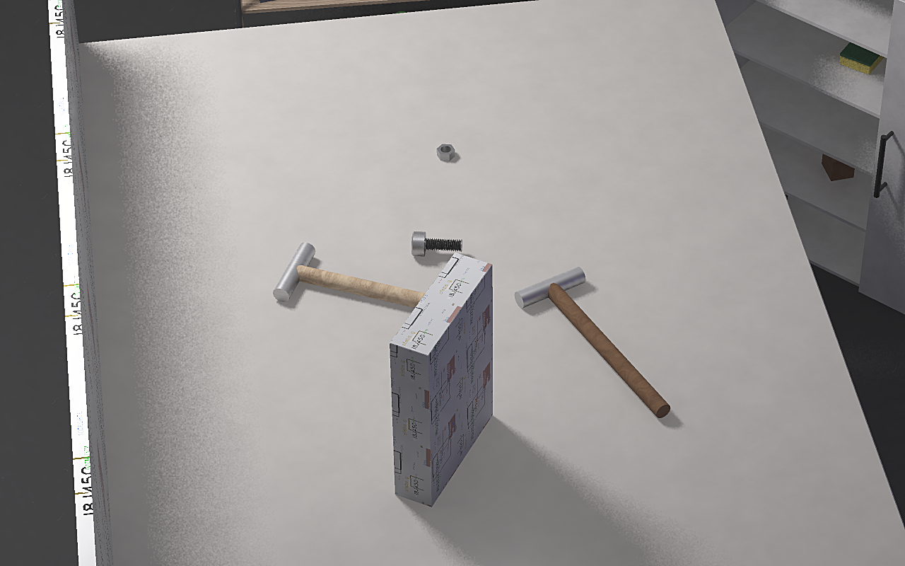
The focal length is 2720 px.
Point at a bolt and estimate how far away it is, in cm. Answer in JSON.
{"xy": [432, 244], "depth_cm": 415.7}
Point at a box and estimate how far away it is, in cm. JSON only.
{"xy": [442, 378], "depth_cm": 366.5}
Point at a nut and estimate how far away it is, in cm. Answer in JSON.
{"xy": [445, 152], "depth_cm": 435.6}
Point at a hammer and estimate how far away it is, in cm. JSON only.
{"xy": [592, 333], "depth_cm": 400.6}
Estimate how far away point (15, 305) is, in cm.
526.4
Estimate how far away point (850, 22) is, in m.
4.970
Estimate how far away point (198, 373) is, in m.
3.987
